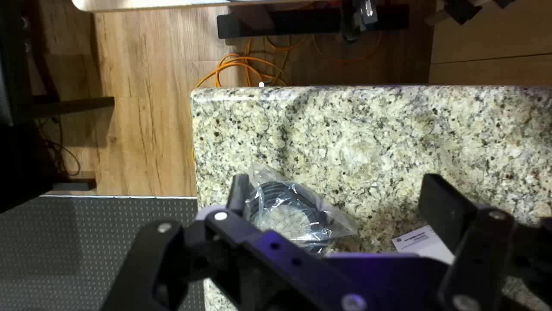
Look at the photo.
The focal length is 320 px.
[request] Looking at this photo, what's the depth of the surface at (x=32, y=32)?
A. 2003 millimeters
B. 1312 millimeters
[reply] B. 1312 millimeters
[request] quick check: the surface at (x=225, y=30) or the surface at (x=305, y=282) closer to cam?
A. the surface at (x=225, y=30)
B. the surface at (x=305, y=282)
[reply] B. the surface at (x=305, y=282)
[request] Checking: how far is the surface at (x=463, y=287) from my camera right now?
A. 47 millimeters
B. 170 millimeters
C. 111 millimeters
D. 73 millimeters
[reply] D. 73 millimeters
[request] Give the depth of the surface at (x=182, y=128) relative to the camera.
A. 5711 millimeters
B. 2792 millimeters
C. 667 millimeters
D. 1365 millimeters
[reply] D. 1365 millimeters
